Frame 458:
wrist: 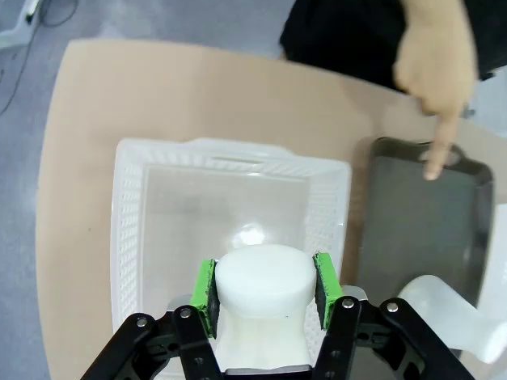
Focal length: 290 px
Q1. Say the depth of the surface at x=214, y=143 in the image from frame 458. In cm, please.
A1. 24.3 centimeters.

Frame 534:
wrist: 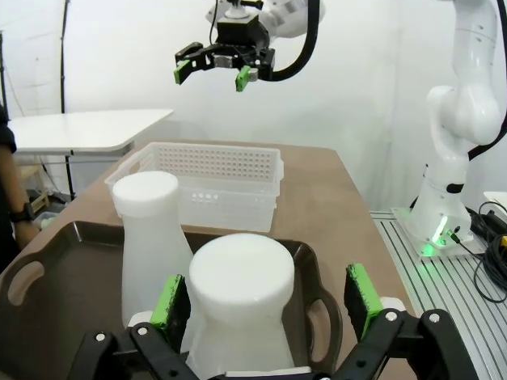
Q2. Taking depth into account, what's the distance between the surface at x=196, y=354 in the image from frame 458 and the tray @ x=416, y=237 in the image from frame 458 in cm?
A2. 38.1 centimeters.

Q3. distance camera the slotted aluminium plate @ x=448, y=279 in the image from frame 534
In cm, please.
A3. 55.5 centimeters.

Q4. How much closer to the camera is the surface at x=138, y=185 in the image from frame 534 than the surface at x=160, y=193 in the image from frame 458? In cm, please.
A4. 10.3 centimeters.

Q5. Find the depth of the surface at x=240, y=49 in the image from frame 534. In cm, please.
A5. 41.1 centimeters.

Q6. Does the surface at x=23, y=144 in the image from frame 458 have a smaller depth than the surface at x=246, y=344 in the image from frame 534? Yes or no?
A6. No.

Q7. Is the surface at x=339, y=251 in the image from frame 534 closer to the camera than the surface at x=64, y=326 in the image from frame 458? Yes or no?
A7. No.

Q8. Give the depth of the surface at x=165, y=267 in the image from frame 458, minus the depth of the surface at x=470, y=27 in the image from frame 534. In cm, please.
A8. -12.0 centimeters.

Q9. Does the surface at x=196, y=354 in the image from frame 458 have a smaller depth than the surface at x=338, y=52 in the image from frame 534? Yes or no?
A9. Yes.

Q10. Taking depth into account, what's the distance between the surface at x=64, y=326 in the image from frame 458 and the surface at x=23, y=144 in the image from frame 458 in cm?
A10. 107.0 centimeters.

